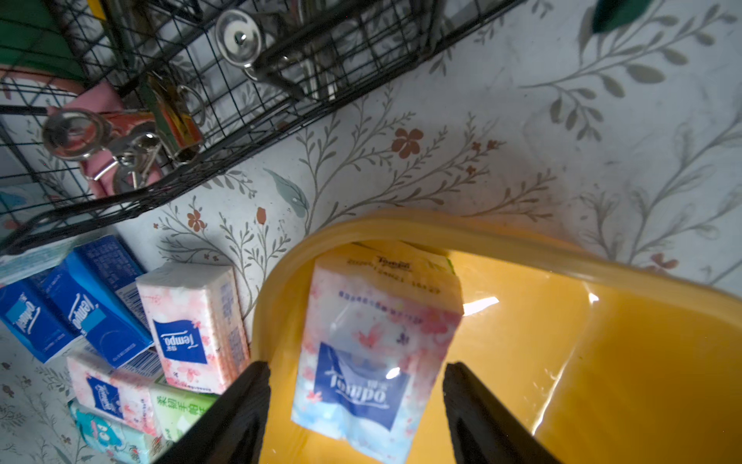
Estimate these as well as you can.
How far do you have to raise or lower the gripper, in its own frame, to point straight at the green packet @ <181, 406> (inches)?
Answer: down 3.9 in
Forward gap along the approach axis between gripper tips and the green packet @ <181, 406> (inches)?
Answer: 1.8 in
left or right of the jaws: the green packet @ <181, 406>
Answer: left
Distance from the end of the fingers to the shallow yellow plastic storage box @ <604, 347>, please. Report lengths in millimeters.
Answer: 125 mm
